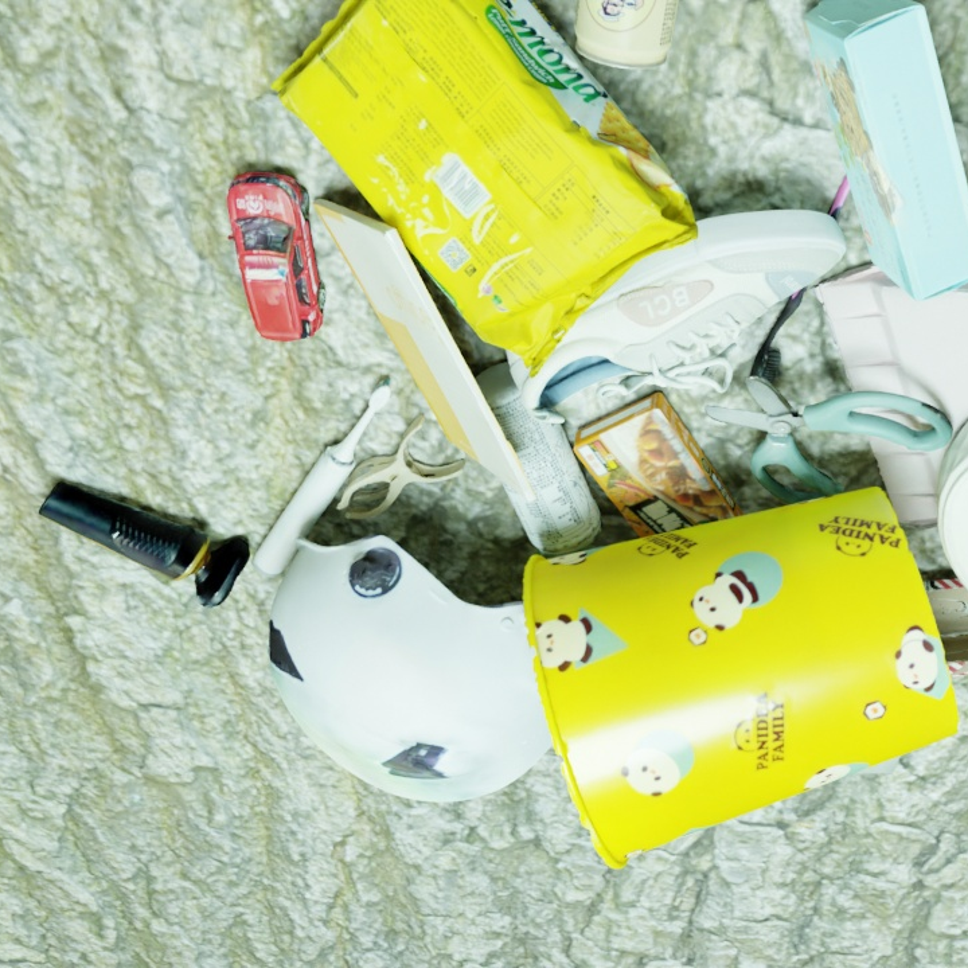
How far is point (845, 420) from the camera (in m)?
0.855
